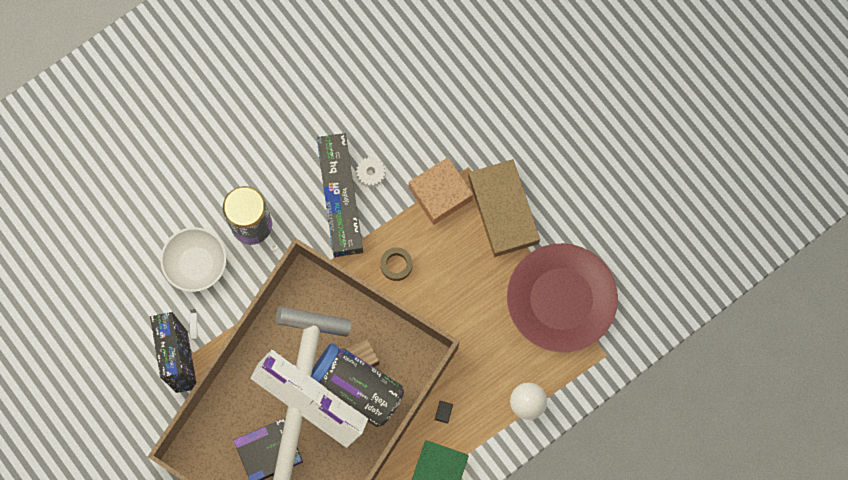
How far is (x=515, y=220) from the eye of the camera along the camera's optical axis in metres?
2.577

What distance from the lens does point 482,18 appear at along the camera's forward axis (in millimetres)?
2688

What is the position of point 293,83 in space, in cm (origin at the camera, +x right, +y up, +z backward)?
(-21.2, 25.4, -266.1)

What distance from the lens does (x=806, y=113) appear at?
8.709 feet

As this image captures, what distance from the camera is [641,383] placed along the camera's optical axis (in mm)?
3416

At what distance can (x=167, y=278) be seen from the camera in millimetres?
2550

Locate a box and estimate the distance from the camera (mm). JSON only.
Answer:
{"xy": [440, 191], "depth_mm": 2578}

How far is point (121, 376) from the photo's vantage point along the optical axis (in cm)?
255.1

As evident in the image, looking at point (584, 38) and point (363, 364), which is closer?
point (363, 364)

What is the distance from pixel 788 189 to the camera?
2626 mm

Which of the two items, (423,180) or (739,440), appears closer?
(423,180)

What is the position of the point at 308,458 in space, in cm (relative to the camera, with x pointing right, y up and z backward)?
(-17.8, -33.6, -252.1)

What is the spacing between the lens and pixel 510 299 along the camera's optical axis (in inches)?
101.03

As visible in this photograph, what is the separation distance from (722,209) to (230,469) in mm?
877

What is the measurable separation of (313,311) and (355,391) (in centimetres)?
18.7

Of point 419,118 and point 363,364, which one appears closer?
point 363,364

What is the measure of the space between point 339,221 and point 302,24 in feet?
1.147

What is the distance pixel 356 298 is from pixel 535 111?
42.1 centimetres
